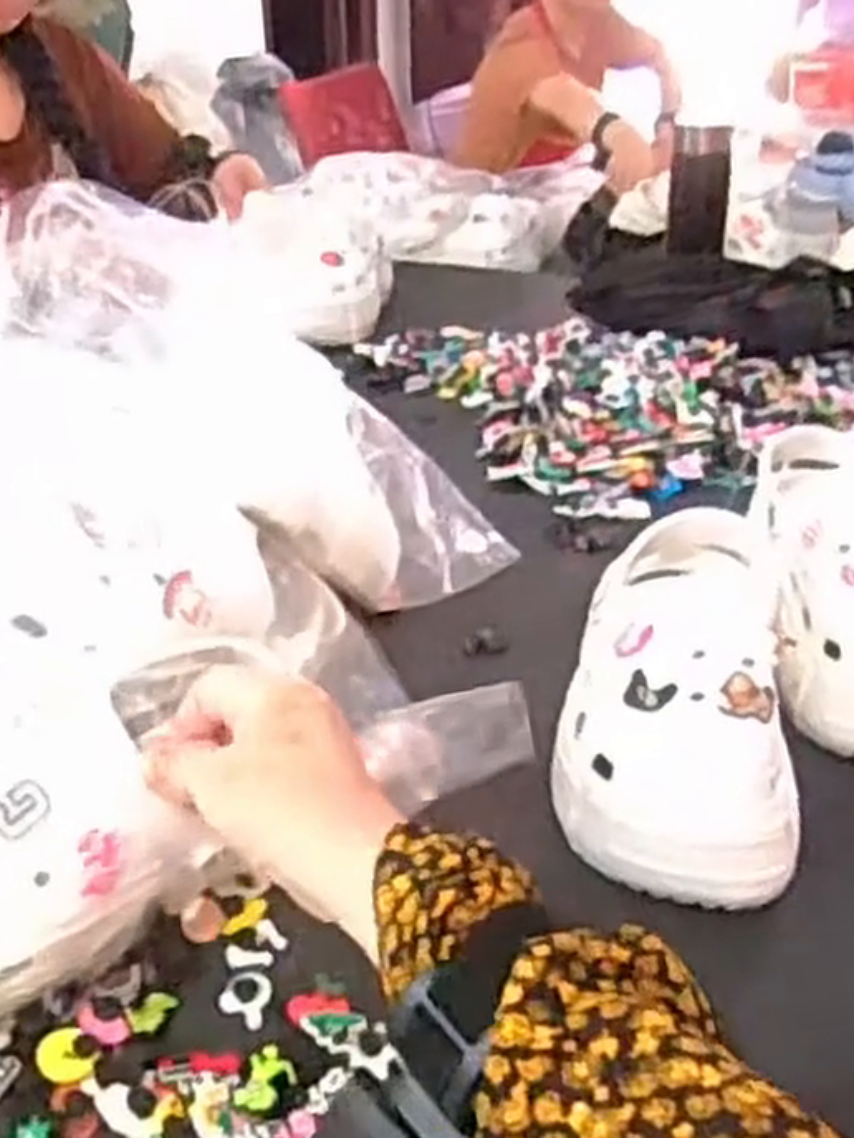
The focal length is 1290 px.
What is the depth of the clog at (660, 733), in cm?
68.5
